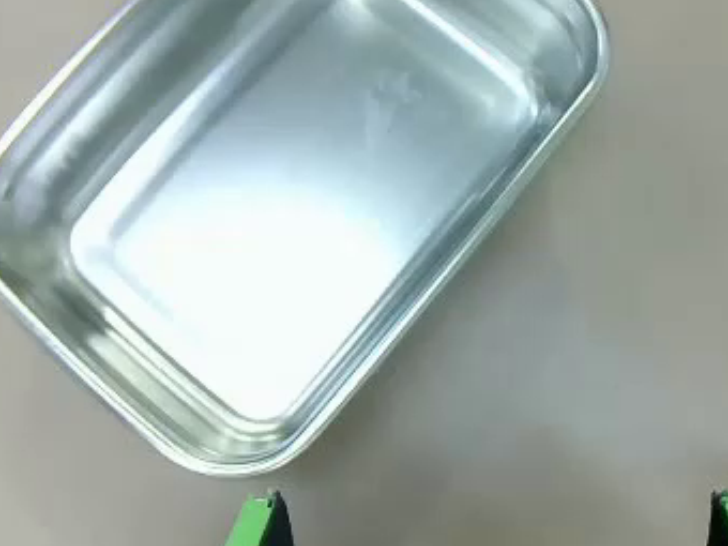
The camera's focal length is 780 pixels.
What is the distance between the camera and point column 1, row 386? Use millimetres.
about 270 millimetres

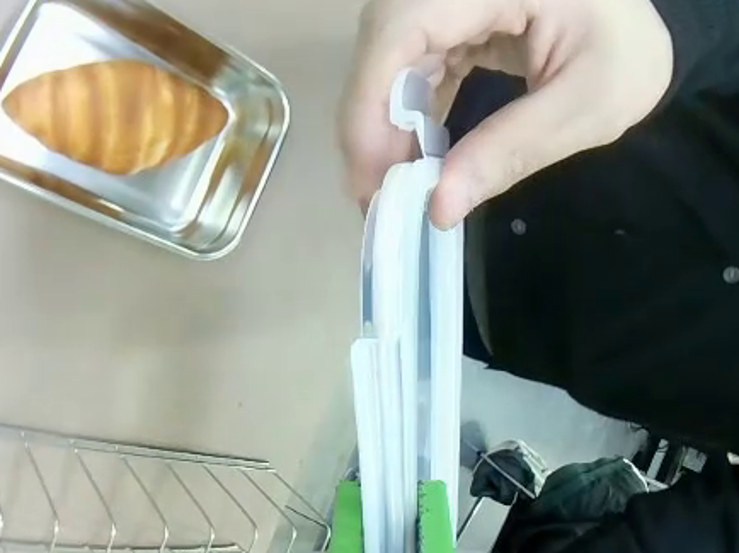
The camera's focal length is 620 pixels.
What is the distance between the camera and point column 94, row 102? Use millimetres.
about 295 millimetres

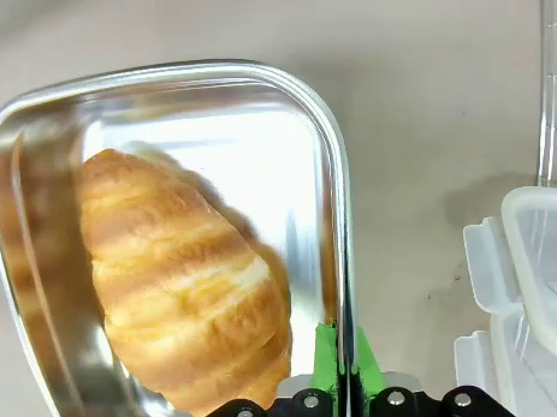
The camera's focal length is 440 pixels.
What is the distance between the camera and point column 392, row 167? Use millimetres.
about 293 millimetres

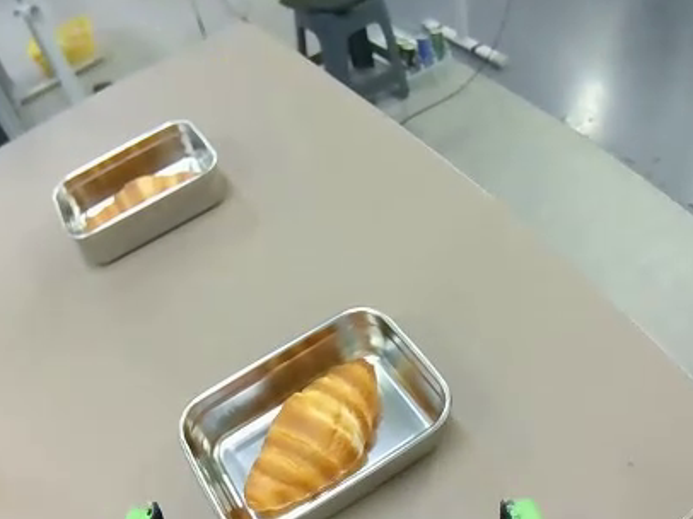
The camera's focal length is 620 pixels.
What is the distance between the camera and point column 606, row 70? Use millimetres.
about 2158 millimetres

